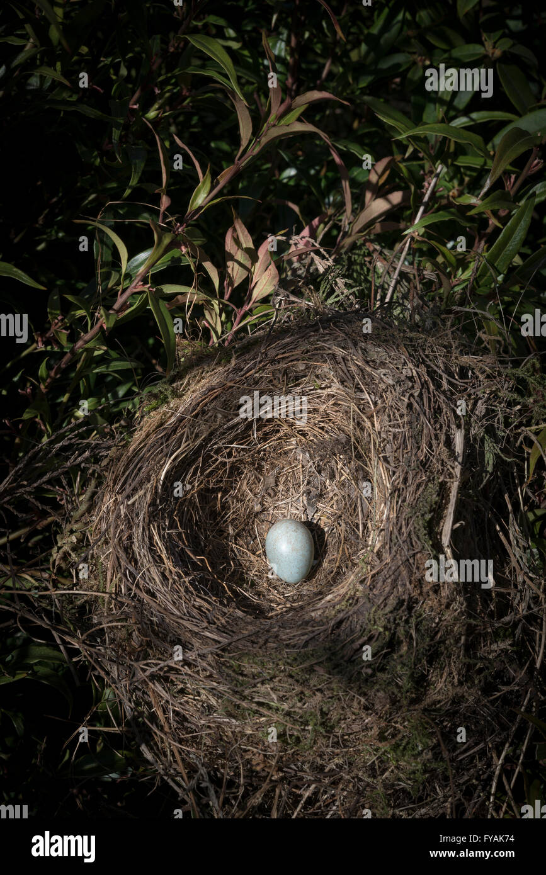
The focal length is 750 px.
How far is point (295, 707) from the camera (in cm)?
29.7
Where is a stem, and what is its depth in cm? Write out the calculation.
Location: (409, 239)
Edge pixels: (385, 302), (441, 163)
Size in pixels = √((441 − 385)² + (302 − 163)²) = 150 px
Real size ≈ 6.9 cm
Depth = focal length × real size ÷ size in pixels = 750 × 6.9 ÷ 150 = 34.5 cm
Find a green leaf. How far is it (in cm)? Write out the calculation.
Location: (449, 134)
Edge pixels: (395, 136), (484, 143)
Size in pixels = √((484 − 395)² + (143 − 136)²) = 89 px
Real size ≈ 3.8 cm
Depth = focal length × real size ÷ size in pixels = 750 × 3.8 ÷ 89 = 32.0 cm
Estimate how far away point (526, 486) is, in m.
0.323
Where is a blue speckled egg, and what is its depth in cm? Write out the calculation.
Location: (290, 551)
Edge pixels: (284, 520), (295, 583)
Size in pixels = √((295 − 284)² + (583 − 520)²) = 64 px
Real size ≈ 3.0 cm
Depth = focal length × real size ÷ size in pixels = 750 × 3.0 ÷ 64 = 35.2 cm
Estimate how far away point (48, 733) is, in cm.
34.5
